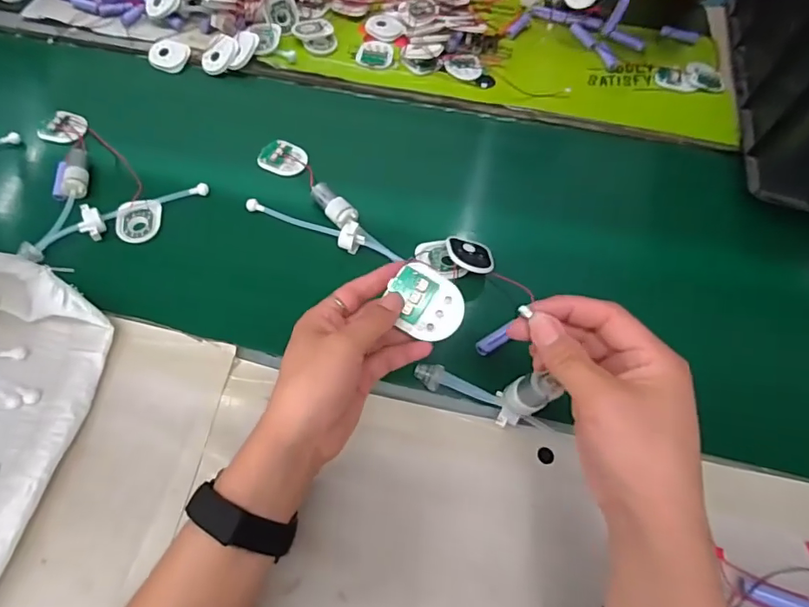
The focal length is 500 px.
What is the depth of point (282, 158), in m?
0.602
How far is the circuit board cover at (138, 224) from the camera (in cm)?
55.4
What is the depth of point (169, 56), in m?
0.721
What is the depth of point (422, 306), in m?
0.359
